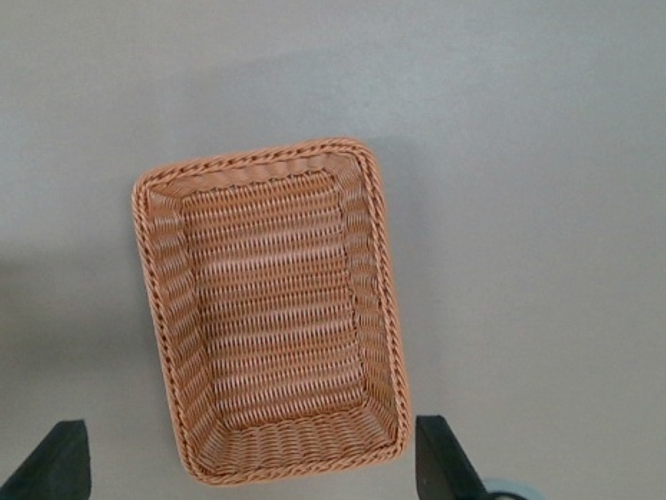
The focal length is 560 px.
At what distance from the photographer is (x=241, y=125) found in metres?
0.579

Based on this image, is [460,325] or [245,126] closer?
[245,126]

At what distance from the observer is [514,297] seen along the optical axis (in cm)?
63.1

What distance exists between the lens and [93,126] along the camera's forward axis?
569 millimetres

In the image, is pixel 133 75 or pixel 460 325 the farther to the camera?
pixel 460 325

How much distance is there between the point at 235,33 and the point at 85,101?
0.175m

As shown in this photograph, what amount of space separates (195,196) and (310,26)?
0.216 m

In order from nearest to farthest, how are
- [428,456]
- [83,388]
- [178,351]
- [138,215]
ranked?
1. [428,456]
2. [138,215]
3. [178,351]
4. [83,388]

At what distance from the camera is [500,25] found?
0.579 m

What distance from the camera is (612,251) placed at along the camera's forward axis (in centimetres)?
62.9

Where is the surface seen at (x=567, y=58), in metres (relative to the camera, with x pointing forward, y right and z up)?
(0.589, 0.245, 0.202)

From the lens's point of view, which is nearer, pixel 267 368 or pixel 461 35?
pixel 461 35

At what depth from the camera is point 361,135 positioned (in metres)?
0.590

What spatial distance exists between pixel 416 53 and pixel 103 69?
32.9 centimetres

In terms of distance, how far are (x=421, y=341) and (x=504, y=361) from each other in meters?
0.097

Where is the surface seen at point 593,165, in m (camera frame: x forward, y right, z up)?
(0.611, 0.278, 0.091)

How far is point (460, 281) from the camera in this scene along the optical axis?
2.047 ft

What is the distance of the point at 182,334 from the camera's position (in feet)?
1.904

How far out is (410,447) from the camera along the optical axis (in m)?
0.655

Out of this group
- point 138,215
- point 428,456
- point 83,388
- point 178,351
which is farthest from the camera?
point 83,388

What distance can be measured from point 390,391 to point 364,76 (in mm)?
331

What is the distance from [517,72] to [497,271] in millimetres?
213

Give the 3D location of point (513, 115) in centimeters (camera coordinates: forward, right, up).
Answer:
(59.6, 19.0, 14.3)
